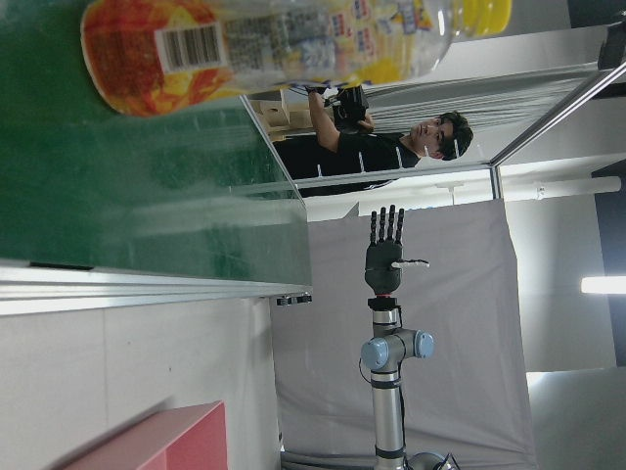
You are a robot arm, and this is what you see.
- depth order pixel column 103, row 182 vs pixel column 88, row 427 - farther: Pixel column 88, row 427
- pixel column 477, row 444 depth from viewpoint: 64 in
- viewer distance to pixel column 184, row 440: 29 in
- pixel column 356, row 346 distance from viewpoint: 68 in
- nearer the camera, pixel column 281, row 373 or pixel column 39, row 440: Pixel column 39, row 440
